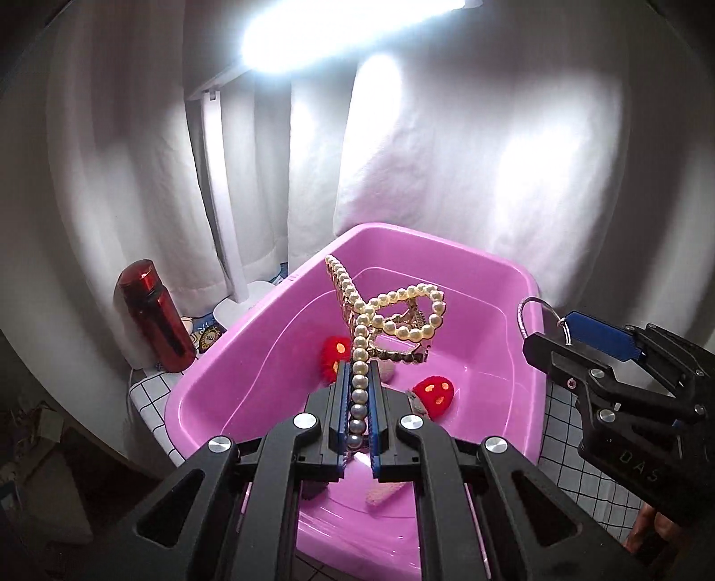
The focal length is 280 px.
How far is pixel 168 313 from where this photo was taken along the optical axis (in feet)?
1.085

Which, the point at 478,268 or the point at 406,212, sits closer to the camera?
the point at 478,268

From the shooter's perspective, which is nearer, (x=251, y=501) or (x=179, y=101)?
(x=251, y=501)

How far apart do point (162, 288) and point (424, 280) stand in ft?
1.243

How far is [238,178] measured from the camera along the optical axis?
386 mm

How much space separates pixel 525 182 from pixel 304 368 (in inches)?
13.68

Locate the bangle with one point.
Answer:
(534, 313)

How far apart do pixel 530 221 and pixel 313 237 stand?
36.4 centimetres

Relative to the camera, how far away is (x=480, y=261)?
0.326 metres

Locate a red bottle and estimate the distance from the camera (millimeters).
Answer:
(154, 317), 310 millimeters

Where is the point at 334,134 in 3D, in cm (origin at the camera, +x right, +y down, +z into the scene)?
(-3.6, -26.1, 38.1)

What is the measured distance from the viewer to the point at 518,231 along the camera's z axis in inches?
11.48

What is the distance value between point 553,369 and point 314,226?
1.470 feet

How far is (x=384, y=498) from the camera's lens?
0.236 metres

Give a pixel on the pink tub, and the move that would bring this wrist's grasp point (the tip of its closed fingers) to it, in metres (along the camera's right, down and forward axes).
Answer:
[445,246], offset (0.115, -0.103, 0.211)

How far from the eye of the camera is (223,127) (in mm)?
312

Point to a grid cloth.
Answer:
[576,460]

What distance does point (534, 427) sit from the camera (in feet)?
0.475

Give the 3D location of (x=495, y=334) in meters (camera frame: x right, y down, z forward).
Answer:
(0.187, 0.048, 0.338)

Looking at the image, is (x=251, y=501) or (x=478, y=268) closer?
(x=251, y=501)

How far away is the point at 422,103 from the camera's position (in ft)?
0.868
